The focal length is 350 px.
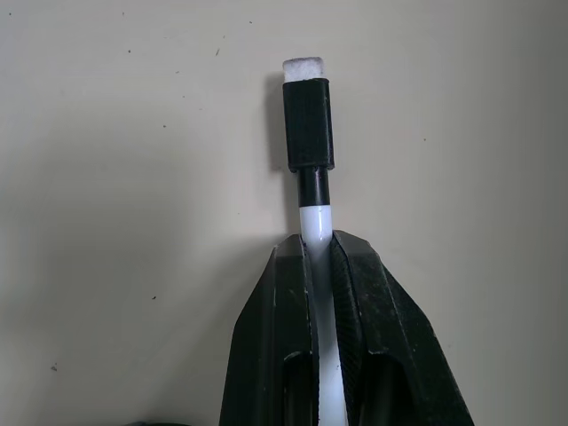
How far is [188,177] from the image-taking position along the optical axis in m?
0.109

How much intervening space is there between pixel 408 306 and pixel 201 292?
64 mm

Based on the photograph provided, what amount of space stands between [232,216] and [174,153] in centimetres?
2.7

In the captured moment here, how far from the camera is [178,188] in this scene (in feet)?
0.357

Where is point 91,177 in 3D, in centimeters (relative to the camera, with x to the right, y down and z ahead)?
(-6.1, -1.2, 11.1)

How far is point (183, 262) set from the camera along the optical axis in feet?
0.356

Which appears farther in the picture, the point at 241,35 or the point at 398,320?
the point at 241,35

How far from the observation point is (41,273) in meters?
0.113

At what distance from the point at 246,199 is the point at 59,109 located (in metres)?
0.068

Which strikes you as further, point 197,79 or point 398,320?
point 197,79

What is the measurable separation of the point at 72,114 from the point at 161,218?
4.5cm

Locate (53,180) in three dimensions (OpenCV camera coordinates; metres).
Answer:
(-0.074, -0.011, 0.112)

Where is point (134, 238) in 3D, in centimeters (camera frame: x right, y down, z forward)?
(-4.6, 0.7, 11.0)

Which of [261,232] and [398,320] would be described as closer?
[398,320]

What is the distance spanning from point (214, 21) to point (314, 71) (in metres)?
0.039

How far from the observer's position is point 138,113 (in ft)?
0.362

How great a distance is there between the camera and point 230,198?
108 millimetres

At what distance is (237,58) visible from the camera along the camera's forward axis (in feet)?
0.354

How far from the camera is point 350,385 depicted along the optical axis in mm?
68

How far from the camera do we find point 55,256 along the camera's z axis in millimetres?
112
